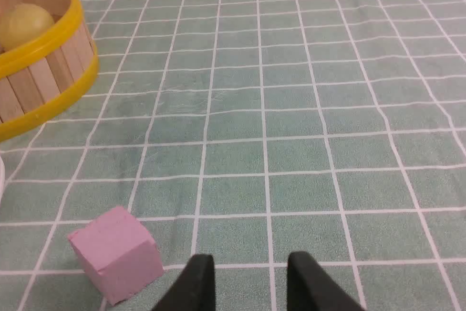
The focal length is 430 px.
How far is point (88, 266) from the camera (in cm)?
23.6
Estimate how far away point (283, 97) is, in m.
0.390
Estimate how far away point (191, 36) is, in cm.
49.8
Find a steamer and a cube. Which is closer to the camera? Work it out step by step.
Steamer: at (3, 99), depth ≈ 35.7 cm
Cube: at (115, 254), depth ≈ 22.9 cm
Depths: 22.9 < 35.7
Closer to the camera: cube
